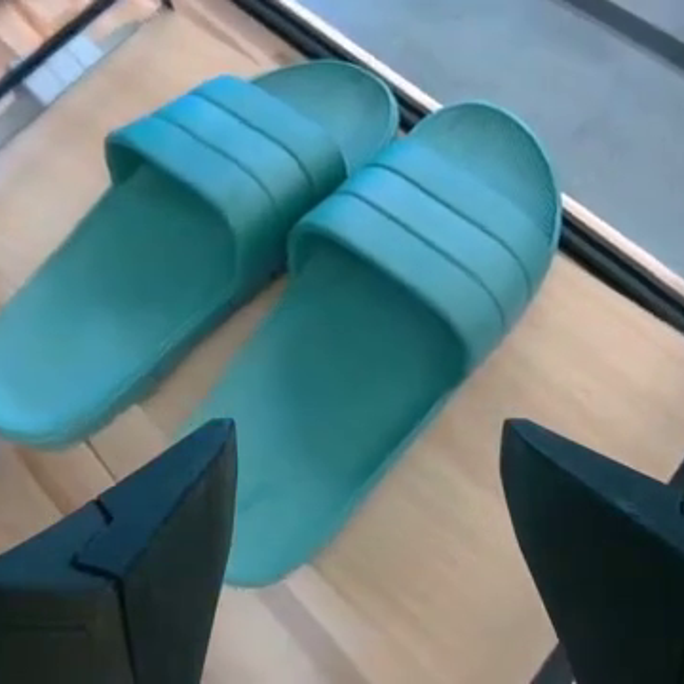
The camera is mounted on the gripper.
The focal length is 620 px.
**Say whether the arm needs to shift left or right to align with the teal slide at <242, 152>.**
Left, I think.

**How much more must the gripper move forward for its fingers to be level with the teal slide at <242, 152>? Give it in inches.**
7.7in along the approach axis.

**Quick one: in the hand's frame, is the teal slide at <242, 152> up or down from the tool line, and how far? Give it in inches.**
The gripper should go 1.5in up.

